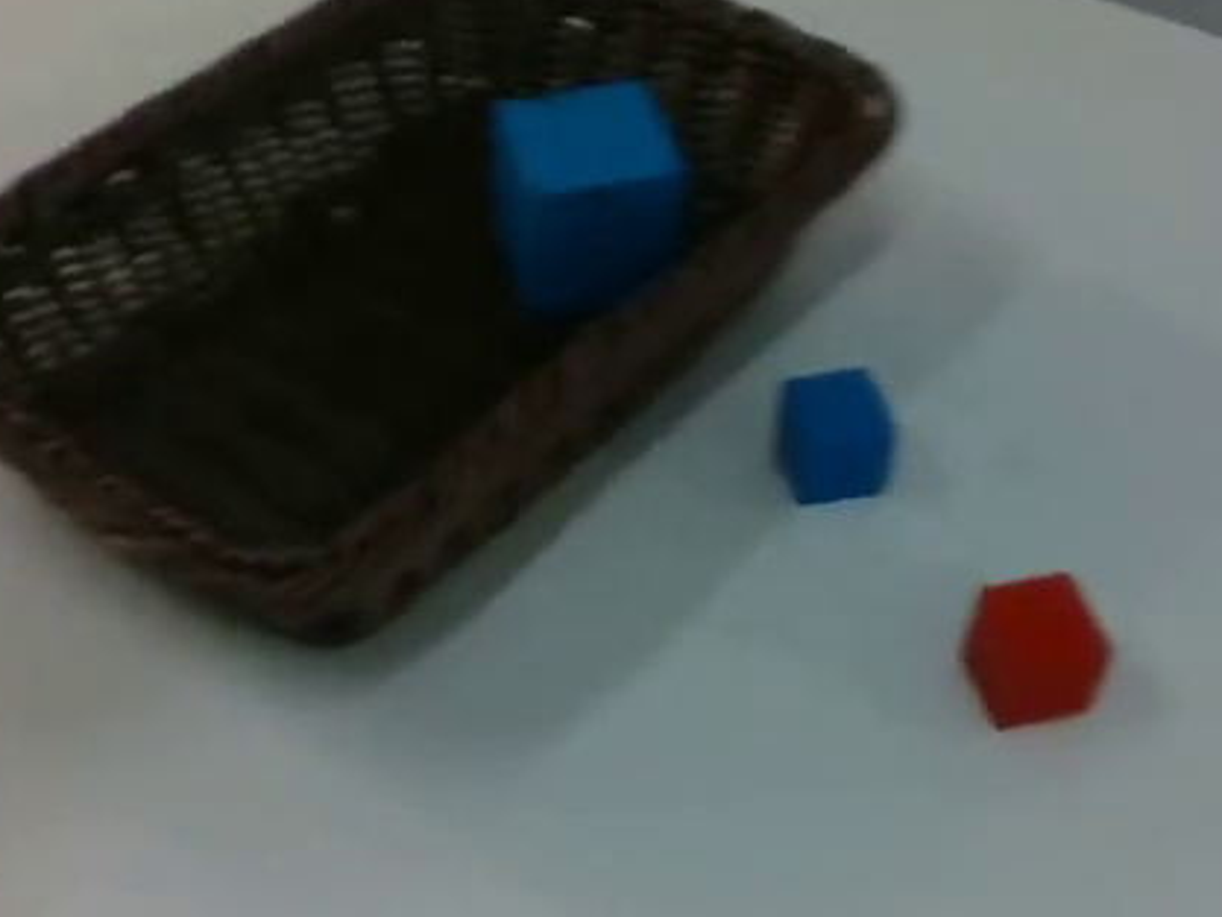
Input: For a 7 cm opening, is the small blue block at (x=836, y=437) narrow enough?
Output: yes
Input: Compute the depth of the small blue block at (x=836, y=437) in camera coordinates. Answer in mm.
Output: 531 mm
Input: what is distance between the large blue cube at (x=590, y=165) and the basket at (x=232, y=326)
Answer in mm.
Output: 131 mm
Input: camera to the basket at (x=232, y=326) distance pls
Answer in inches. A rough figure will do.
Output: 23 in
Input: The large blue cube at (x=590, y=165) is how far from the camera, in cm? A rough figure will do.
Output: 55 cm
